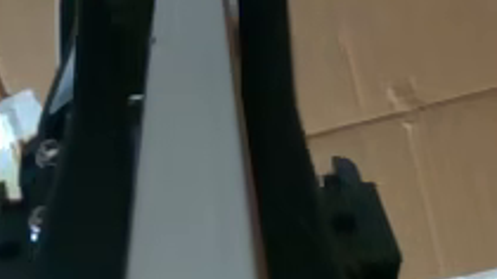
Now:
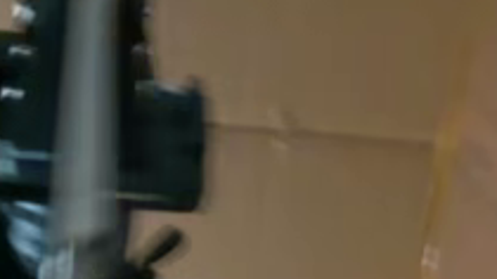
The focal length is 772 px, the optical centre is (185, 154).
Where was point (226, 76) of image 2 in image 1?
[329, 71]
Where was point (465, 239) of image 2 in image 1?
out of view
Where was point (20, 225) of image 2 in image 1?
moved
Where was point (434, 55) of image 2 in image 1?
out of view
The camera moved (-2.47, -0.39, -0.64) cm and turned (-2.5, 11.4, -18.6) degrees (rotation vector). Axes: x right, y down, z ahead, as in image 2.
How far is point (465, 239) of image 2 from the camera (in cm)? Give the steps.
In image 1: out of view, so can't triangulate
Estimated depth ~ 74.8 cm
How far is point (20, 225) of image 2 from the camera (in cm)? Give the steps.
In image 1: it moved, so can't triangulate
Estimated depth ~ 31.1 cm
